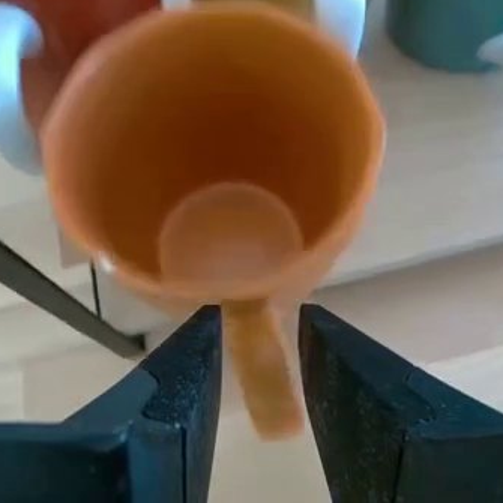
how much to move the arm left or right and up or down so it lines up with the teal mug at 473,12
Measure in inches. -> 4.1 inches right, 3.0 inches up.
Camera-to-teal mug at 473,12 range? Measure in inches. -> Approximately 8.3 inches.
